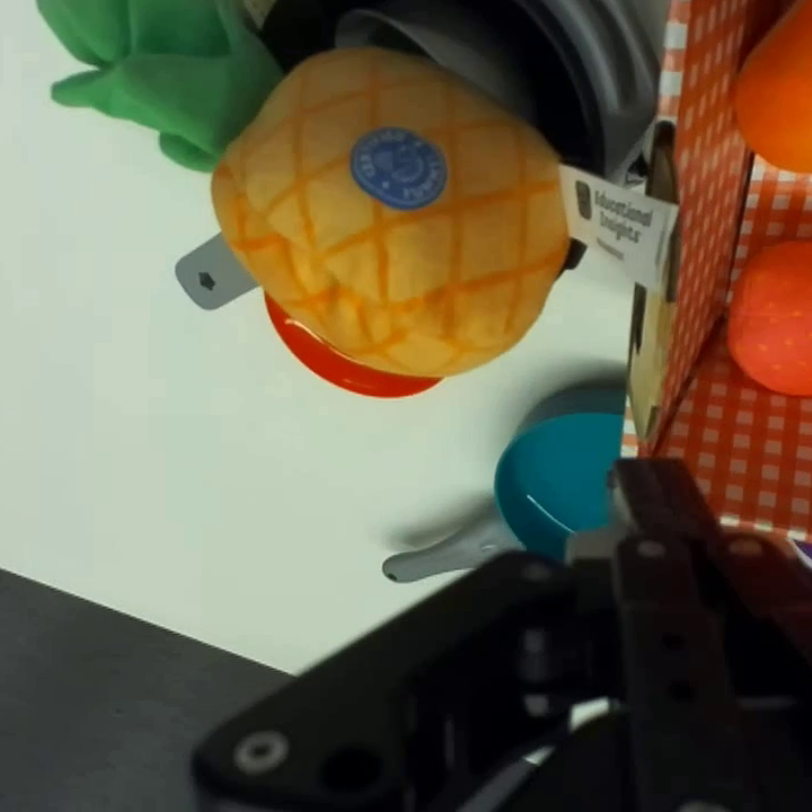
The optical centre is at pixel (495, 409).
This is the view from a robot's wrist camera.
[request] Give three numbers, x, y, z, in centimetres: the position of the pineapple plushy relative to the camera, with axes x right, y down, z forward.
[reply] [-2.5, -5.3, 19.5]
